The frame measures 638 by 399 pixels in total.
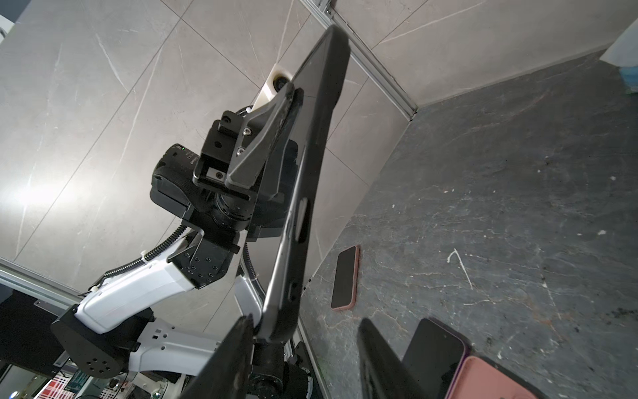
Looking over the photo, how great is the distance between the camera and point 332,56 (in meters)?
0.106

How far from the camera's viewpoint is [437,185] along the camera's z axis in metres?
0.480

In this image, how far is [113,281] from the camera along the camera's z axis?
0.310m

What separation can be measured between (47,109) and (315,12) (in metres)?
0.737

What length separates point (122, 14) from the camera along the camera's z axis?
55.6cm

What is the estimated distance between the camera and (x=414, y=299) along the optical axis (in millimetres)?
383

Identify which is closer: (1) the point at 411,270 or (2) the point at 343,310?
(1) the point at 411,270

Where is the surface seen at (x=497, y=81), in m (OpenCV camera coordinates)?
(0.431, -0.248, 0.499)

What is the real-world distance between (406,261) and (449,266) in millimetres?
82

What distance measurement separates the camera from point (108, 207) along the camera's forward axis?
1.957ft

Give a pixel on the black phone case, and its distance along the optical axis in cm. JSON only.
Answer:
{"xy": [310, 165], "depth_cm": 9.8}

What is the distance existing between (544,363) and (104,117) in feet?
2.977

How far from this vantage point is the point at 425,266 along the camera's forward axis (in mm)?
399

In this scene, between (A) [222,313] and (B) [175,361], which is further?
(A) [222,313]

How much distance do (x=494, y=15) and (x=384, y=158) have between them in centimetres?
42.8

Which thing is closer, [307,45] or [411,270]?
[411,270]

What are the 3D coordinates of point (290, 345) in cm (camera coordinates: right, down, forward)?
(-3.8, 35.0, 57.3)

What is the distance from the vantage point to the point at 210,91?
24.76 inches
